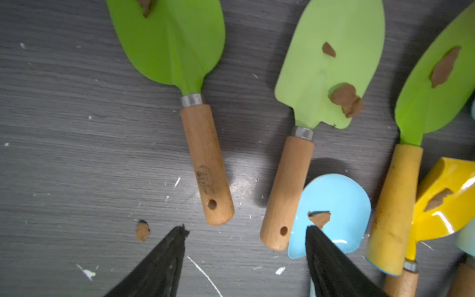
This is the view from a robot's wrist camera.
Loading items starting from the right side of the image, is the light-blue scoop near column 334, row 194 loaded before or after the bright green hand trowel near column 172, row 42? Before.
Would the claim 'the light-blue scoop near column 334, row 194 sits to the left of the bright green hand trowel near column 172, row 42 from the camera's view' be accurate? No.
